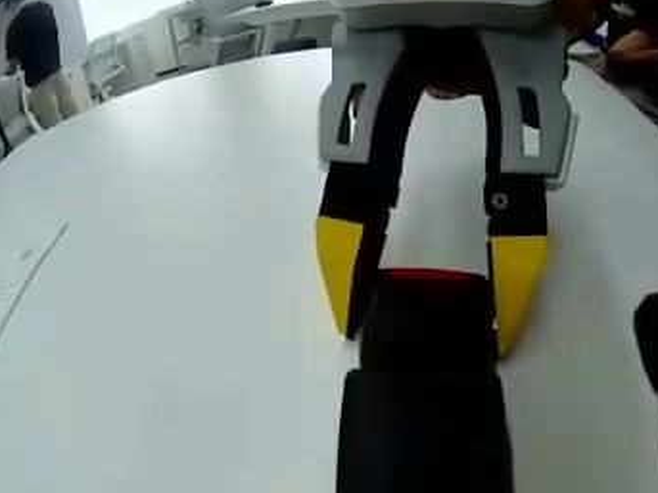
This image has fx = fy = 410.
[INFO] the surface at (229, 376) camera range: 16.6cm
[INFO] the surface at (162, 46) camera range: 385.6cm
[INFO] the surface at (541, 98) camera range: 12.7cm
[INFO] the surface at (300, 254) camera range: 21.8cm
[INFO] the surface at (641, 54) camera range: 73.1cm
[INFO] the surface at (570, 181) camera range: 24.5cm
